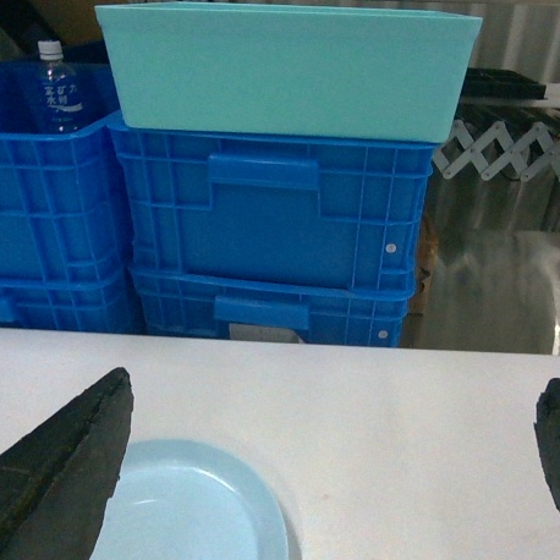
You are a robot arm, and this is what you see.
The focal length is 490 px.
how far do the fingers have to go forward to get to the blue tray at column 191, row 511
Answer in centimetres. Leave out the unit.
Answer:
13.9
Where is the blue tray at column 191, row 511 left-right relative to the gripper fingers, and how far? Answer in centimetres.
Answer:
8.1 left
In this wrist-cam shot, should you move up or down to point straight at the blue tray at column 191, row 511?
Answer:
down
